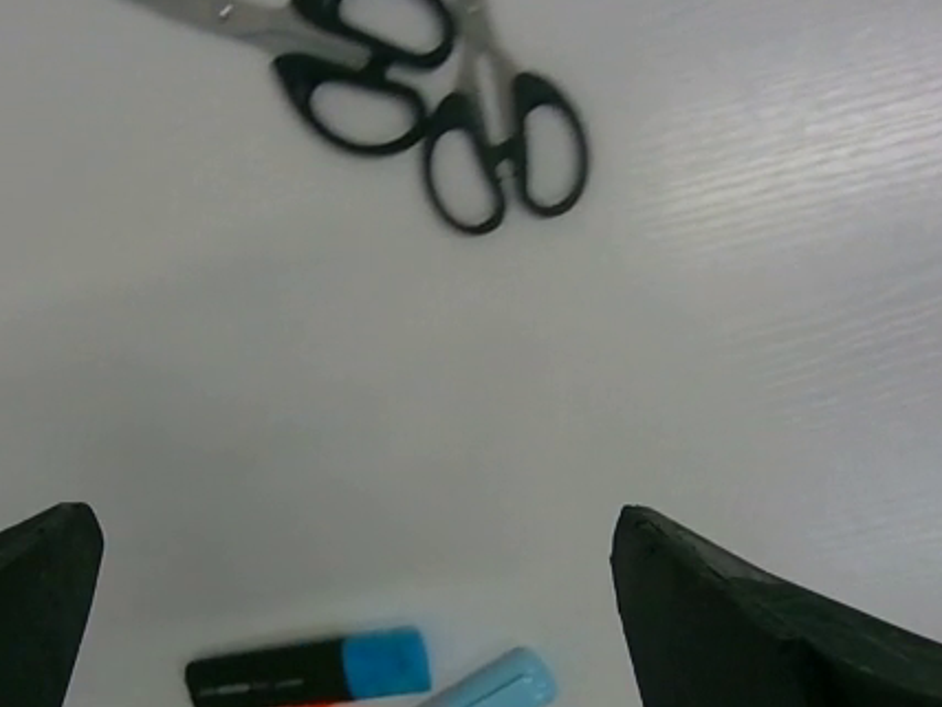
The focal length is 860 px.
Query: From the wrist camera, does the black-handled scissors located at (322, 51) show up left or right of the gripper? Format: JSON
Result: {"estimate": "left"}
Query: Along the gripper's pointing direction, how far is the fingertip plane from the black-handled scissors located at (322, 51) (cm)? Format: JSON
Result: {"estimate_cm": 22.0}
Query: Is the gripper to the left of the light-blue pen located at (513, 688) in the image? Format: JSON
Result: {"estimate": true}
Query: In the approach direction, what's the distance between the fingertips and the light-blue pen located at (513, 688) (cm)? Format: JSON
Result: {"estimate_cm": 5.2}
